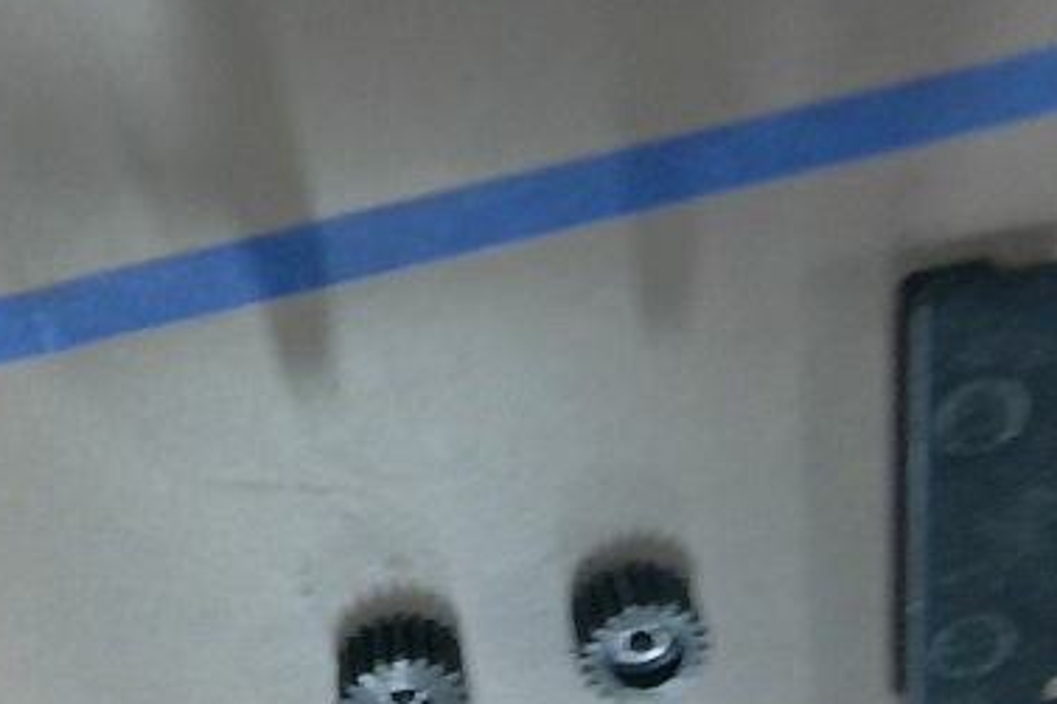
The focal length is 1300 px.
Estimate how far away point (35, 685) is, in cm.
21.2
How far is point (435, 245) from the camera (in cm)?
18.5
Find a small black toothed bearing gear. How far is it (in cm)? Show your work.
Pixel: (640, 635)
Edge pixels: (625, 564), (652, 696)
Span in the image = √((652 − 625)² + (696 − 564)²) = 135 px
Real span ≈ 2.2 cm
Distance from the camera = focal length × real span / span in the image = 1300 × 2.2 / 135 = 21.2 cm
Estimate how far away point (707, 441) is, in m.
0.20
